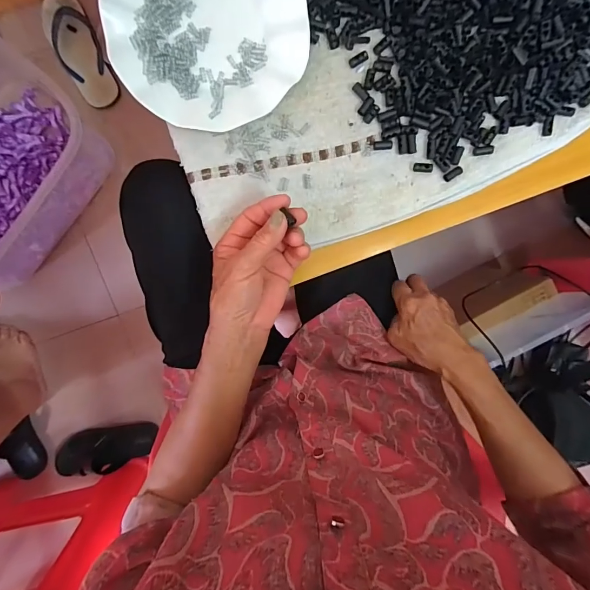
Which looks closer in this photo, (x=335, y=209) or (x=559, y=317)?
(x=335, y=209)

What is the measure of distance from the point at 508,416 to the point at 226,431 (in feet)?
0.97

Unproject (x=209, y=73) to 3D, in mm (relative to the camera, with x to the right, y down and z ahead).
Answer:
(-84, -216, 354)

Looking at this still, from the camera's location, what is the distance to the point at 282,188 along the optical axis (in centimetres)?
38.3

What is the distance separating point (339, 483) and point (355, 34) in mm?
425

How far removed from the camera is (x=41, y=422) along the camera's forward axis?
915 millimetres

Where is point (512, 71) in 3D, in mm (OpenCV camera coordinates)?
(215, -222, 371)

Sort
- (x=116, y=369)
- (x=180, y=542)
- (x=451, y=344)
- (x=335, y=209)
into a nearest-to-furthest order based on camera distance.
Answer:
(x=180, y=542) → (x=335, y=209) → (x=451, y=344) → (x=116, y=369)

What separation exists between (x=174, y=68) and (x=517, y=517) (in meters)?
0.57

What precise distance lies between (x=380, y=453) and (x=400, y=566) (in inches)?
4.06

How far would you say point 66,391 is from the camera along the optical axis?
94.5 centimetres

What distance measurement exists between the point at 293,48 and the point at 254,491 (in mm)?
400

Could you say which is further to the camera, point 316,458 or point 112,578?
point 316,458

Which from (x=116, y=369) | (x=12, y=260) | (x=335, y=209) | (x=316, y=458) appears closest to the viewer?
(x=316, y=458)

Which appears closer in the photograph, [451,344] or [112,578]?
[112,578]

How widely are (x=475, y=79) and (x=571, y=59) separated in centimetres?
10.5

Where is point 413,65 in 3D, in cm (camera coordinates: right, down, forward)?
(11.6, -22.5, 36.3)

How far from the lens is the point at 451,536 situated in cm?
26.7

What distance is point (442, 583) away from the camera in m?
0.24

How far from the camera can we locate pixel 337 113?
37.6 cm

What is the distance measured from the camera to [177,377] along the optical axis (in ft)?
1.50

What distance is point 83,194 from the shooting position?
0.79 metres

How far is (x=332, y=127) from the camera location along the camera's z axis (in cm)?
37.8
